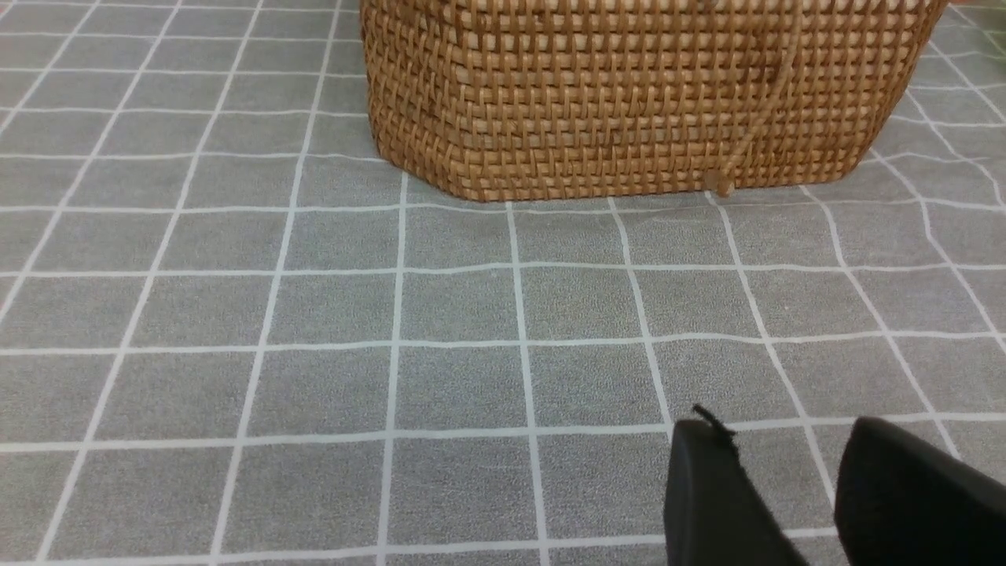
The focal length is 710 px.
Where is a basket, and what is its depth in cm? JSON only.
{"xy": [546, 99], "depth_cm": 29.7}
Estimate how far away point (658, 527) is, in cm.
22.1
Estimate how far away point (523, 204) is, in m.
0.328
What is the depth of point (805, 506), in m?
0.228
